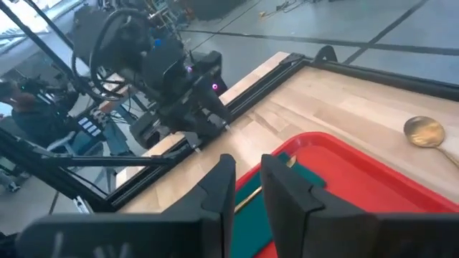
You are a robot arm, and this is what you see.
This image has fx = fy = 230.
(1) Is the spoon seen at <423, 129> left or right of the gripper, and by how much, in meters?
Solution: It comes to 0.305m to the right.
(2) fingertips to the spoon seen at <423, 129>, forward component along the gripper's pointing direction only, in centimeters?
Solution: 25.2cm ahead.
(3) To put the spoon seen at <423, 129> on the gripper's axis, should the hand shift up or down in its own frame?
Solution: The gripper should go down.
